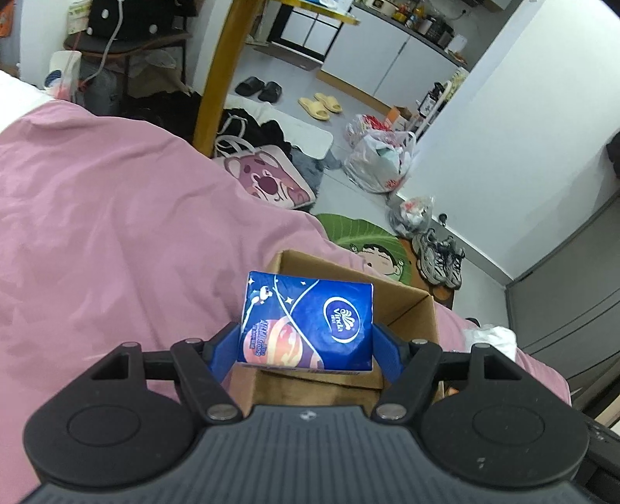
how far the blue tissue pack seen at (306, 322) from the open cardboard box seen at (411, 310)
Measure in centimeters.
17.7
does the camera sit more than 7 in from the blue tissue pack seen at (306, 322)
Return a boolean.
false
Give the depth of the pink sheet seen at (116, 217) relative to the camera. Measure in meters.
0.269
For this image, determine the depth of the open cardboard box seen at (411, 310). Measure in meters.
0.275
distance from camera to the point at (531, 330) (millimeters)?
1088
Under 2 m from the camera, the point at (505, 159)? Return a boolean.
true
